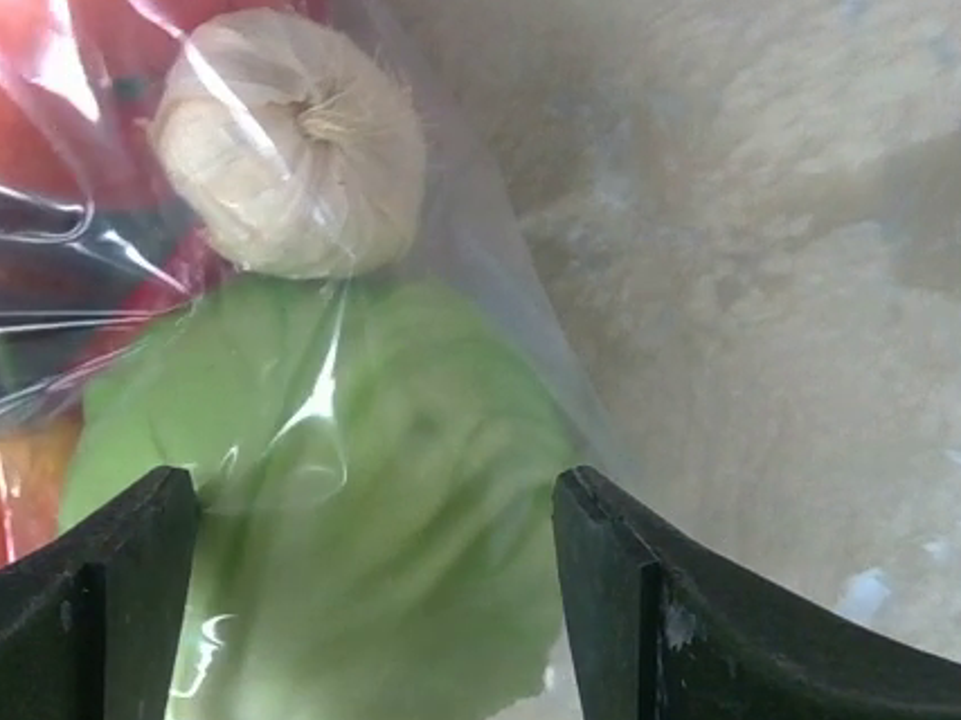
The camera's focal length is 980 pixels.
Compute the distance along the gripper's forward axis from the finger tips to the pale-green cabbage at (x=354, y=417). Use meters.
0.008 m
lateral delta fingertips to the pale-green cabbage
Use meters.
left 0.003 m
